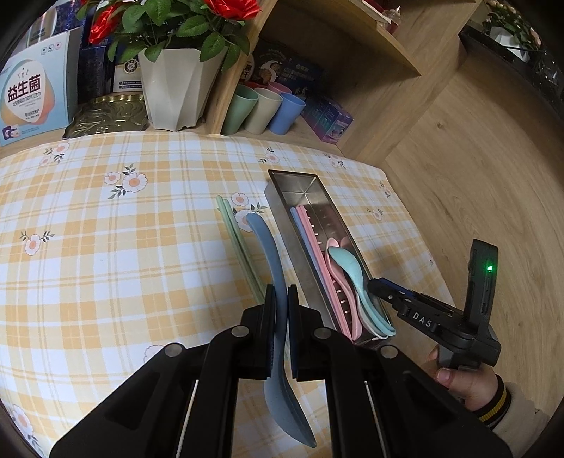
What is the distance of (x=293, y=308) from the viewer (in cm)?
9.5

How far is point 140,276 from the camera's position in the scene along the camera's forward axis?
191 mm

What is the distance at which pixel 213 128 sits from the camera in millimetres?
371

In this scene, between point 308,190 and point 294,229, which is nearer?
point 294,229

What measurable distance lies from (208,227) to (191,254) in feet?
0.15

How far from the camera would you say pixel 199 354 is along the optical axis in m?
0.07

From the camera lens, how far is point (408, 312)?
0.17 meters

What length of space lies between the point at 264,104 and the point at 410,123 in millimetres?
440

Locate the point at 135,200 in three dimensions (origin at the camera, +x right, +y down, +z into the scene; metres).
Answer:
(-0.187, -0.044, 0.233)

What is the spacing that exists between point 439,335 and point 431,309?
0.104 ft

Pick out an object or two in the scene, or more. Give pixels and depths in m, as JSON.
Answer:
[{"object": "checked tablecloth", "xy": [123, 247], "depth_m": 0.197}, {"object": "blue spoon", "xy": [270, 254], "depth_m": 0.125}, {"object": "green chopsticks", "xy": [233, 229], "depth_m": 0.273}]

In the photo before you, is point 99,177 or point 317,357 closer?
point 317,357

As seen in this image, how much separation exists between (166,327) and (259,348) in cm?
15.4

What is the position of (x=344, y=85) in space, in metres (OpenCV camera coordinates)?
(0.215, -0.496, 0.577)

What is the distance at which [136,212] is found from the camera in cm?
22.6

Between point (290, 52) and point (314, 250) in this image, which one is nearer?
point (314, 250)

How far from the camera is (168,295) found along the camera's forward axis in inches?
7.69

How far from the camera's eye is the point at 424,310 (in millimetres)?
159
